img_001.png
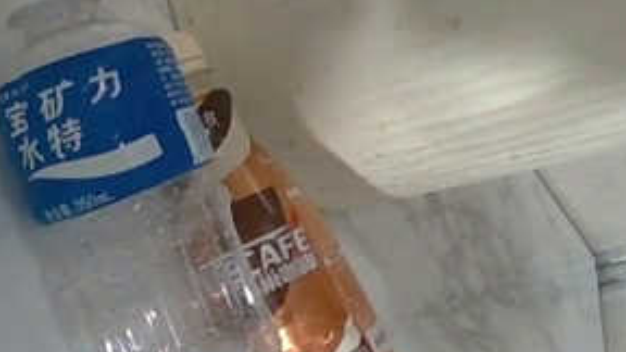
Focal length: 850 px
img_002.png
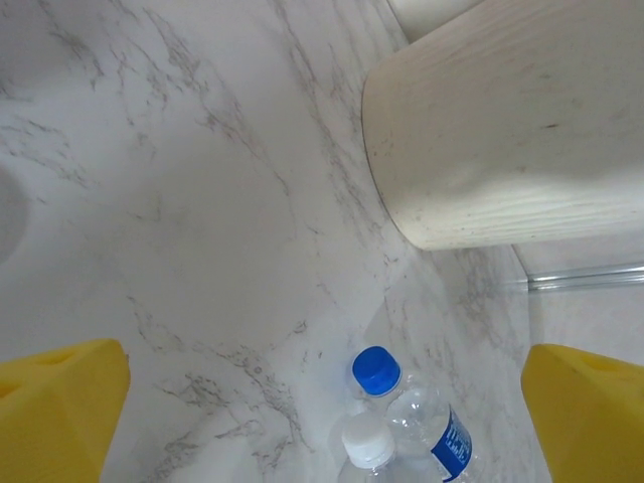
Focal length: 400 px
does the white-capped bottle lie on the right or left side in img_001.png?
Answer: left
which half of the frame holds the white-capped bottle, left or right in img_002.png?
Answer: right
